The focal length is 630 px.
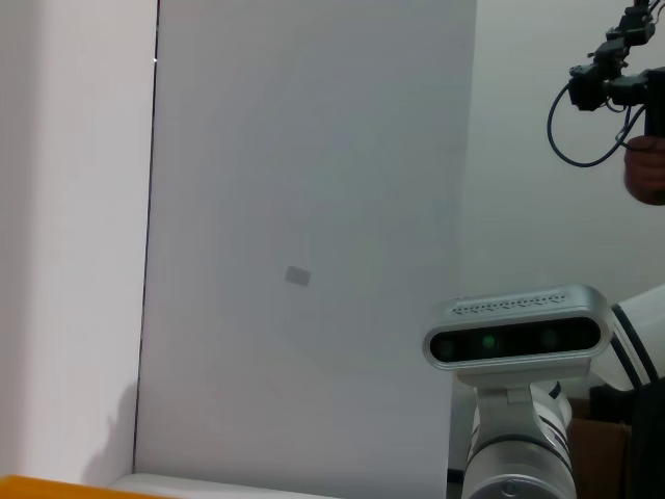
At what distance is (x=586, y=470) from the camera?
240.5cm

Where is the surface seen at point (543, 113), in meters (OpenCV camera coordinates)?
(0.856, -0.544, 2.500)

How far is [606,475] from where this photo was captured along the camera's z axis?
7.861 feet

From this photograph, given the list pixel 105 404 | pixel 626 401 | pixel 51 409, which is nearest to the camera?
pixel 51 409

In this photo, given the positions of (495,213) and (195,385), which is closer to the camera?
(195,385)

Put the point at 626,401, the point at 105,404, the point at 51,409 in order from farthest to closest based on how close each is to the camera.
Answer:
the point at 626,401 > the point at 105,404 > the point at 51,409

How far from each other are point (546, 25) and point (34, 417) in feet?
7.942

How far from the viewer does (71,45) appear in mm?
605

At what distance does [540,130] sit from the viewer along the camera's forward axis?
2.520 meters

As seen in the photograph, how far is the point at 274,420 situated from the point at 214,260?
0.711 ft

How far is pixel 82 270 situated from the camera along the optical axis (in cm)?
65.7

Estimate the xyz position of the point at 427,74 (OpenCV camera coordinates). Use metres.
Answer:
(0.124, -0.216, 0.771)

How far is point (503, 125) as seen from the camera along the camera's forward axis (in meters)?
2.536

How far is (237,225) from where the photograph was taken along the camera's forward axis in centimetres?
80.1

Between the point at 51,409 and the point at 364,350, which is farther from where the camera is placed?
the point at 364,350

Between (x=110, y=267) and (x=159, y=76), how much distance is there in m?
0.256

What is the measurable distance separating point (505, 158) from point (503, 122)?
14.4 centimetres

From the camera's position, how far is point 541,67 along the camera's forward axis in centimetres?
248.0

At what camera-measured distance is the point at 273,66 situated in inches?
31.04

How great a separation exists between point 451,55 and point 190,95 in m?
0.325

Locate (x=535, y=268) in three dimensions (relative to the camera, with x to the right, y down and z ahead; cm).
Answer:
(85.6, 6.6, 259.1)

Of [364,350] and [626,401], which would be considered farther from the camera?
[626,401]

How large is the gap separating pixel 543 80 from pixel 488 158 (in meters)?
0.356
